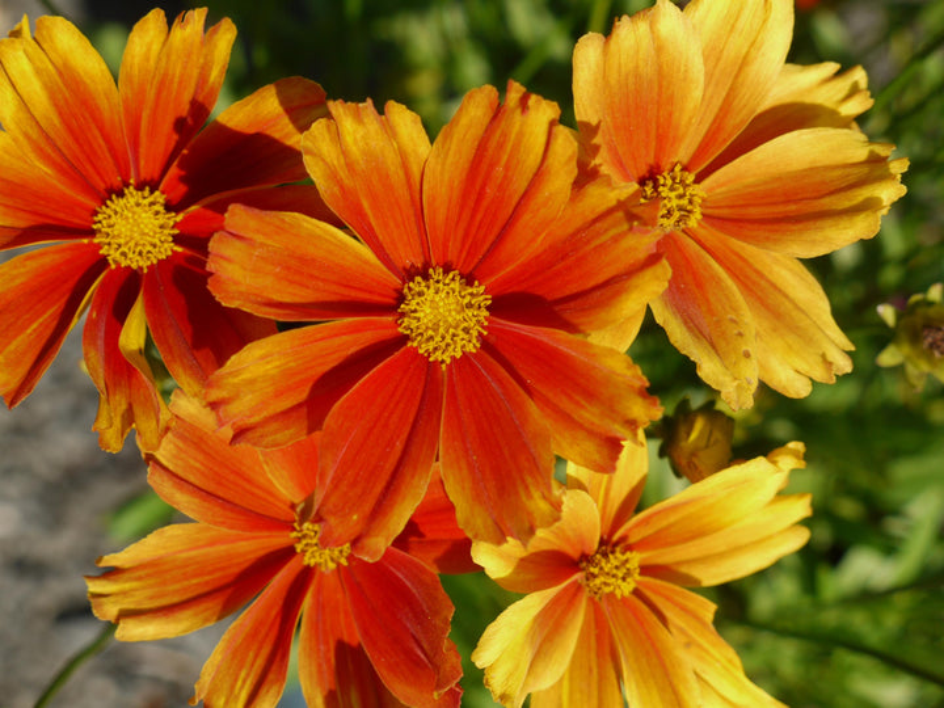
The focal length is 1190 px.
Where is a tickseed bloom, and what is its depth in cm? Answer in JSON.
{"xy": [439, 314], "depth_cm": 12.9}
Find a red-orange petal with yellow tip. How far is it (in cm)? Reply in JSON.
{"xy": [380, 452], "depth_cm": 12.5}
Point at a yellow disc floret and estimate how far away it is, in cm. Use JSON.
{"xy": [443, 315], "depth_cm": 12.9}
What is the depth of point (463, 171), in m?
0.124
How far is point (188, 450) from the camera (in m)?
0.134
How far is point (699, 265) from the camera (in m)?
0.138
